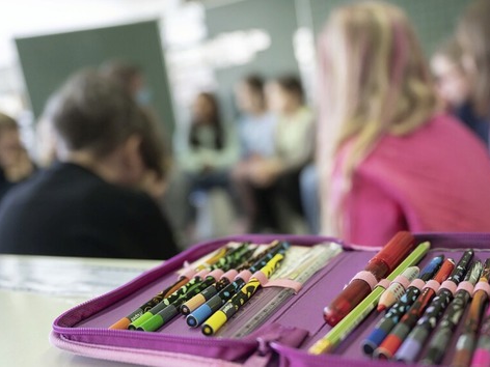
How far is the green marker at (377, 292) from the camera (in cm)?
44.5
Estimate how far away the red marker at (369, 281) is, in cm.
52.3
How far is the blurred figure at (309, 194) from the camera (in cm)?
301.8
